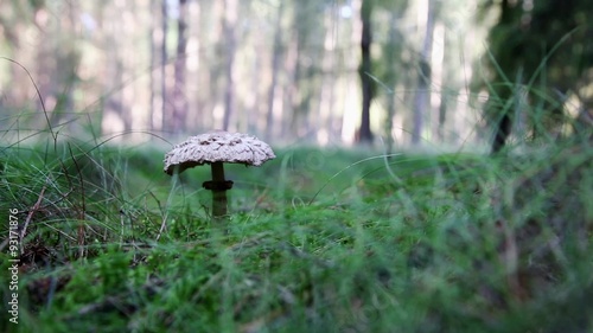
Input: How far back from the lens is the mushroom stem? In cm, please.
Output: 82.8 centimeters.
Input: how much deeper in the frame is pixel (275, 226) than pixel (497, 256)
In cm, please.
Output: 11.6 centimeters.
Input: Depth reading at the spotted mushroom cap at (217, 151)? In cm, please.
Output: 76.9 centimeters.
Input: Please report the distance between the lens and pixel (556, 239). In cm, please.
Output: 56.8 centimeters.
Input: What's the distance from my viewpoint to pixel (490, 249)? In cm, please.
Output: 54.4 centimeters.
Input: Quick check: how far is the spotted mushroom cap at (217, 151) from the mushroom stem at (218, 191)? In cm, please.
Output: 7.4 centimeters.
